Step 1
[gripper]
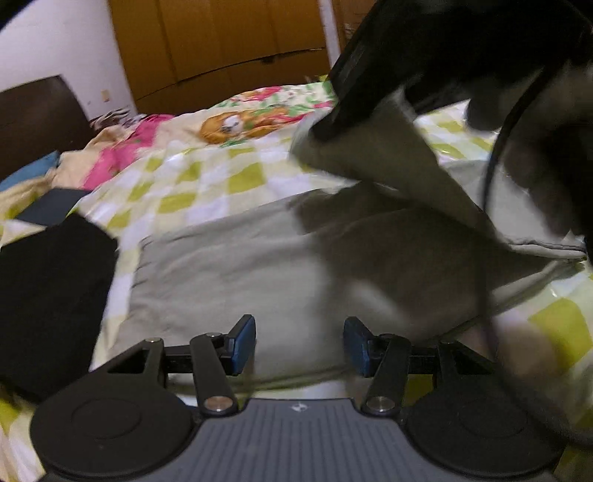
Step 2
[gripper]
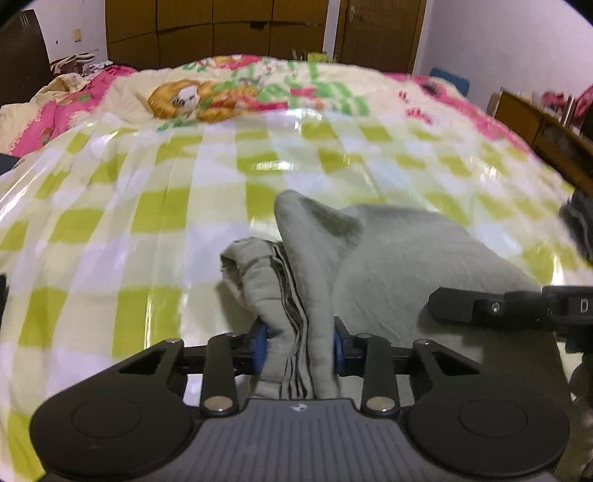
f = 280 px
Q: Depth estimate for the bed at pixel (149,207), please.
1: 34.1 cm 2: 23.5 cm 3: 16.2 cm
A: 2: 23.5 cm
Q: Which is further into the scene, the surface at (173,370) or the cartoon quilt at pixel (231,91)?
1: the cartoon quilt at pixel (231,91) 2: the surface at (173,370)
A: 1: the cartoon quilt at pixel (231,91)
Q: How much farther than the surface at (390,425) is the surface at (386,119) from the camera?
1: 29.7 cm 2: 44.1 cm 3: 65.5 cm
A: 2: 44.1 cm
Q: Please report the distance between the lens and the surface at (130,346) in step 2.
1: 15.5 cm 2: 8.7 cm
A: 1: 15.5 cm
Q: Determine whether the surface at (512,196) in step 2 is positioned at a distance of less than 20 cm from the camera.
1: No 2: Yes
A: 1: No
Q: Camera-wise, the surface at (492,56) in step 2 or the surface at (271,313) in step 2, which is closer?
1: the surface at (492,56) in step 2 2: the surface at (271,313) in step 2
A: 2: the surface at (271,313) in step 2
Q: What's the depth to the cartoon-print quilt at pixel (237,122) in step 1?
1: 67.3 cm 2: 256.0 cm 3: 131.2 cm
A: 1: 67.3 cm
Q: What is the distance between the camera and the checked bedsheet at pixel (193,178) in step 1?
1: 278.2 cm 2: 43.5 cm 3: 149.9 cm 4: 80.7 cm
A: 2: 43.5 cm
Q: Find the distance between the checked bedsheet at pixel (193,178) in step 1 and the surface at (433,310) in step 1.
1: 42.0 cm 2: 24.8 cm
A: 1: 42.0 cm
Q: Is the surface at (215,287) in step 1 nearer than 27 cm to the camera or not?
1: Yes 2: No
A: 1: Yes
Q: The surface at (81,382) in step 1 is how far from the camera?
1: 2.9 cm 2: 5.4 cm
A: 2: 5.4 cm
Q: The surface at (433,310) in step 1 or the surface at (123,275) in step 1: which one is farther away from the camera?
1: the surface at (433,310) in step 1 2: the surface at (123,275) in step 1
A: 2: the surface at (123,275) in step 1
